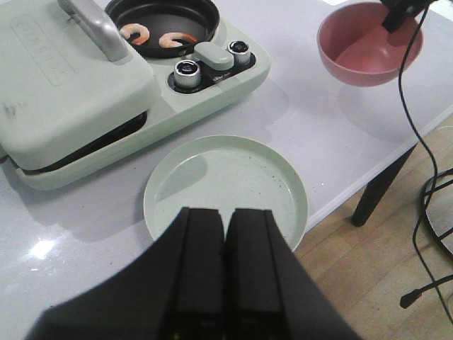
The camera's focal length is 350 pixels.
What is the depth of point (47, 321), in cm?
6.0
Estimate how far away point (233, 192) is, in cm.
41.4
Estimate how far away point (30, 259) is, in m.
0.355
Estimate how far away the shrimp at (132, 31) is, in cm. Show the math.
True span: about 4.2 cm
Opposite edges: (122, 26), (148, 39)
Apparent span = sqrt((148 - 122)^2 + (39 - 26)^2) = 29 px
Distance from the camera = focal length * true span / apparent span = 350 * 4.2 / 29 = 50.7 cm
